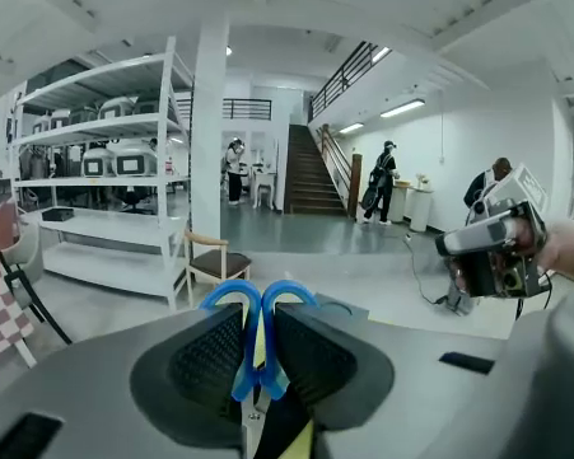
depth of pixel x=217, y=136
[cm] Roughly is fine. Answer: 145cm
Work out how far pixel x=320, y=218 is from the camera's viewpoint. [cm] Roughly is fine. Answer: 359cm
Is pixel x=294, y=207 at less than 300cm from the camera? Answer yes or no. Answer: no
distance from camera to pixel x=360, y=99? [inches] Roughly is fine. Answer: 143in
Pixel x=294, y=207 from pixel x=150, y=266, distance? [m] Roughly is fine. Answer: 2.83m
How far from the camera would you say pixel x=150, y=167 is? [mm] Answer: 1229mm
